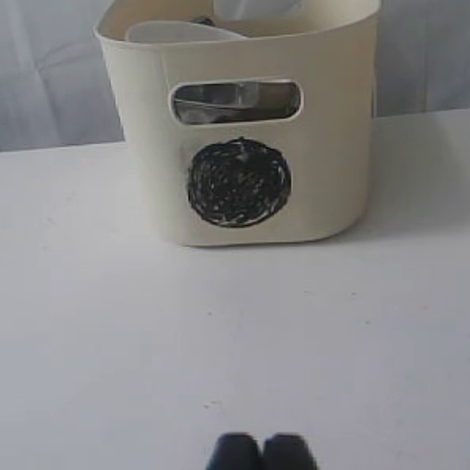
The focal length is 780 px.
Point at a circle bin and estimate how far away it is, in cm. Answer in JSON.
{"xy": [246, 114], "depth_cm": 47.3}
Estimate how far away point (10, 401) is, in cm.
41.3
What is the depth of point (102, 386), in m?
0.416
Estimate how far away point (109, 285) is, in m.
0.506
